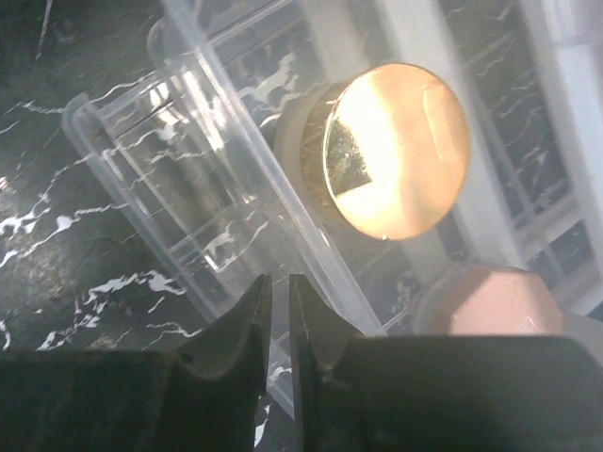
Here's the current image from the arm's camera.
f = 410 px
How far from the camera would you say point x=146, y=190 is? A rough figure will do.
Around 0.21 metres.
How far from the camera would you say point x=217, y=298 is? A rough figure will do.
Around 0.23 metres.
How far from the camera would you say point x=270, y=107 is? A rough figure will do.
Around 0.23 metres.
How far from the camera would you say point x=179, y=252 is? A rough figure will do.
Around 0.22 metres.
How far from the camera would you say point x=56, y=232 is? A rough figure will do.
Around 0.20 metres.
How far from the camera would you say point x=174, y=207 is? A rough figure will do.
Around 0.22 metres.
